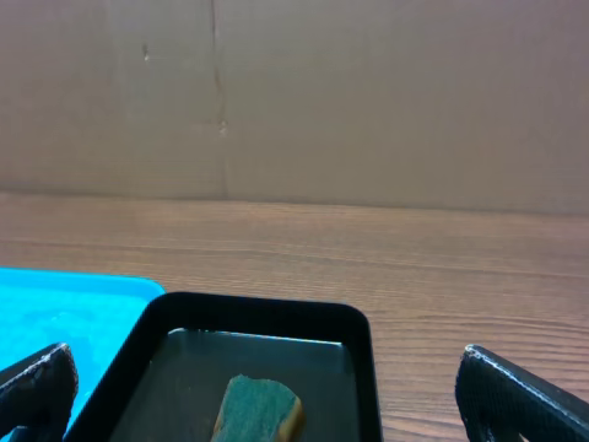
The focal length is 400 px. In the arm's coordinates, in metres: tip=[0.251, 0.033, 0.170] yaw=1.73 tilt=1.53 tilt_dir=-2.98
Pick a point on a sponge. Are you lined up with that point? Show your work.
Sponge: at (260, 413)
Going straight down, the gripper lands: below the picture
Offset right in the picture ≈ -0.005 m
Offset up in the picture ≈ 0.107 m
Picture right, in the arm's axes = (cos(yaw), sin(yaw)) = (cos(1.73), sin(1.73)) = (-0.159, 0.987)
Picture up, in the arm's axes = (-sin(yaw), cos(yaw)) = (-0.987, -0.159)
Move = offset right · picture right + offset up · picture up = -0.005 · (-0.159, 0.987) + 0.107 · (-0.987, -0.159) = (-0.105, -0.022) m
New position = tip + move = (0.251, 0.033) + (-0.105, -0.022) = (0.146, 0.011) m
Distance to move = √((-0.105)² + (-0.022)²) = 0.107 m
Lined up (within 0.02 m)? 0.107 ≥ 0.02, so no
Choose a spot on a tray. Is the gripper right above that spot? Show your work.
Tray: at (206, 338)
Going straight down, the gripper lands: below the picture
Offset right in the picture ≈ -0.057 m
Offset up in the picture ≈ 0.207 m
Picture right, in the arm's axes = (cos(yaw), sin(yaw)) = (cos(1.73), sin(1.73)) = (-0.159, 0.987)
Picture up, in the arm's axes = (-sin(yaw), cos(yaw)) = (-0.987, -0.159)
Move = offset right · picture right + offset up · picture up = -0.057 · (-0.159, 0.987) + 0.207 · (-0.987, -0.159) = (-0.195, -0.089) m
New position = tip + move = (0.251, 0.033) + (-0.195, -0.089) = (0.056, -0.056) m
Distance to move = √((-0.195)² + (-0.089)²) = 0.214 m
Lined up (within 0.02 m)? 0.214 ≥ 0.02, so no
